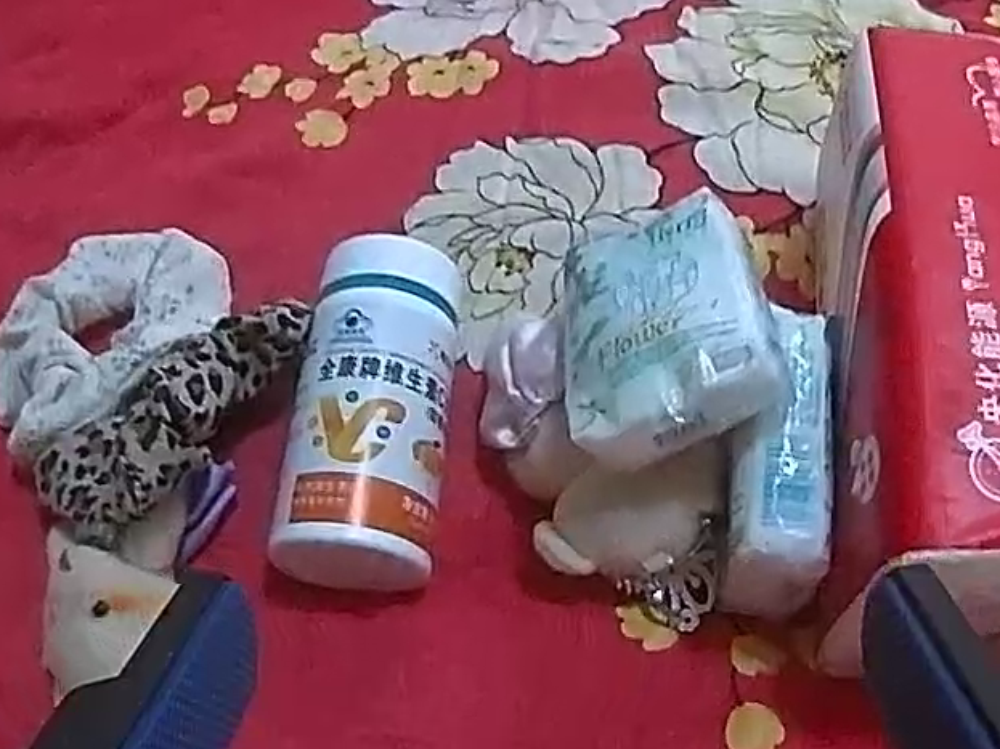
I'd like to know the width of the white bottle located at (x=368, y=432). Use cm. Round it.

5 centimetres or so.

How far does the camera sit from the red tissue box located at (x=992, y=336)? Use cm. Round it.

Depth: 22 centimetres.

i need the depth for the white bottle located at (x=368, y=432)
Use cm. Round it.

Approximately 28 centimetres.

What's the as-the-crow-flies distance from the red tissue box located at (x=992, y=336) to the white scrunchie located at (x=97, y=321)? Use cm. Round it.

31 centimetres

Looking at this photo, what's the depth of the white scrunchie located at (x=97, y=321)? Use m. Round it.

0.35 metres or so.

